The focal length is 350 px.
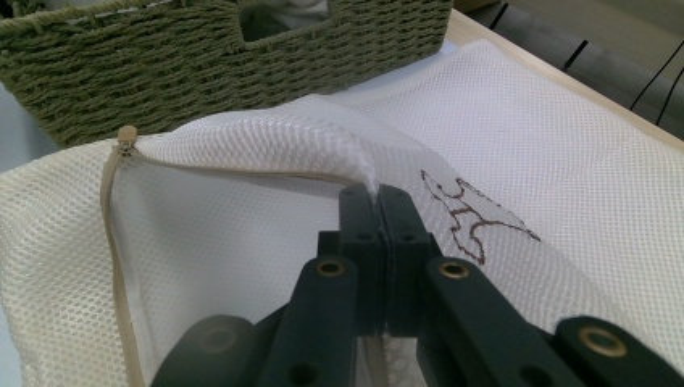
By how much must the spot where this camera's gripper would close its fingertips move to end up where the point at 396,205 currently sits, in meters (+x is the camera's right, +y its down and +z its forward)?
(0.006, -0.003, -0.016)

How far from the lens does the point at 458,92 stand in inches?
13.77

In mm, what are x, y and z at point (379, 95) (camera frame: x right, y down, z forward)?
(38, -96, 346)

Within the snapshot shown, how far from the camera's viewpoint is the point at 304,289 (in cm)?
6.5

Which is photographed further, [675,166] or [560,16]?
[560,16]

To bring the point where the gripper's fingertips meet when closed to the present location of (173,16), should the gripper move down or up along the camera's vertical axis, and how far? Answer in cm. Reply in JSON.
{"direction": "up", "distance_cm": 12.5}

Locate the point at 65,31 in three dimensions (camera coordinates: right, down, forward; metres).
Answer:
(-0.165, -0.097, 0.209)

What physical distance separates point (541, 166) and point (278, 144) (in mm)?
254

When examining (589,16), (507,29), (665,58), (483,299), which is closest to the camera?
(483,299)

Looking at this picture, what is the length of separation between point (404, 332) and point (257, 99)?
0.272 meters

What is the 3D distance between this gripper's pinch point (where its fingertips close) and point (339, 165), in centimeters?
2.0

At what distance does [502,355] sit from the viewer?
0.162 feet

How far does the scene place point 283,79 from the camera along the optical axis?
31.2 centimetres

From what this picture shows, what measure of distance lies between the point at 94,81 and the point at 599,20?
5.170 feet

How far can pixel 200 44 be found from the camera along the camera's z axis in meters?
0.255

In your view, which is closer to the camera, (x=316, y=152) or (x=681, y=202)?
(x=316, y=152)

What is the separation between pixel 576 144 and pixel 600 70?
66.48 inches

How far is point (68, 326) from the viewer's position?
0.170 meters

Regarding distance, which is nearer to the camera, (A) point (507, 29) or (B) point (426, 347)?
(B) point (426, 347)

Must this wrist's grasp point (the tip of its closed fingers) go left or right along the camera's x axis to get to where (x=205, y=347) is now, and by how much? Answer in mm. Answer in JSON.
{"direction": "left", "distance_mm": 30}

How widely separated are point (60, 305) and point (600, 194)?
361mm

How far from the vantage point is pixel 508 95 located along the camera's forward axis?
348 millimetres

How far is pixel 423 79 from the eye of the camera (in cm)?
36.0

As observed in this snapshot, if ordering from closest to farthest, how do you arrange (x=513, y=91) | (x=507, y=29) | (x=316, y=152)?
(x=316, y=152) < (x=513, y=91) < (x=507, y=29)

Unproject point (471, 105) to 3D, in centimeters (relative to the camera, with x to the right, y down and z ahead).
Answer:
(12.6, -8.4, 33.7)

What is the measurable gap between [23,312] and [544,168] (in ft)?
1.157

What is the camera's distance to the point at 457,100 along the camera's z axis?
13.46 inches
